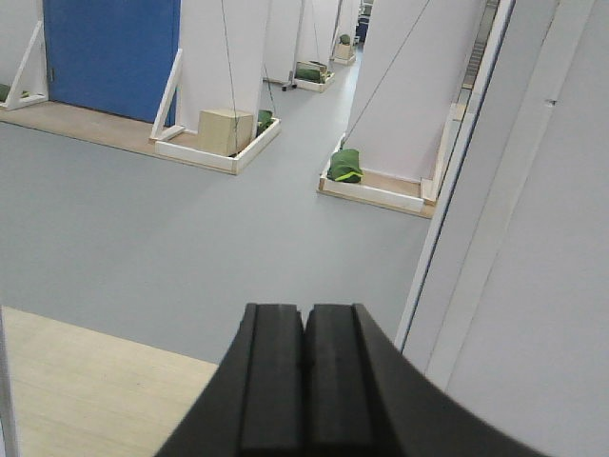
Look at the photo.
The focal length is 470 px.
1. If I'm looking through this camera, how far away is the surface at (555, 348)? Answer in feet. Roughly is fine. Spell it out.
Two feet.
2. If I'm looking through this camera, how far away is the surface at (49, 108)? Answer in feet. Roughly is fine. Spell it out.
Eleven feet.
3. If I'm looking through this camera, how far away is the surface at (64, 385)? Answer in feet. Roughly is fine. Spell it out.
Four feet.
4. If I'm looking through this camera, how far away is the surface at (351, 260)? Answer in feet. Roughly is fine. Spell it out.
Seven feet.
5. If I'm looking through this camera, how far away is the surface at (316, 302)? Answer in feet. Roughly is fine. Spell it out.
Six feet.
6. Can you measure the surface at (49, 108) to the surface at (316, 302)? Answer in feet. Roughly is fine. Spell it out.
Nine feet.
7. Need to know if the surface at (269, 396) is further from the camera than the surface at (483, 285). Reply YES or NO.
NO.
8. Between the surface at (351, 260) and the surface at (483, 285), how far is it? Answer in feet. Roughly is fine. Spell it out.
Five feet.
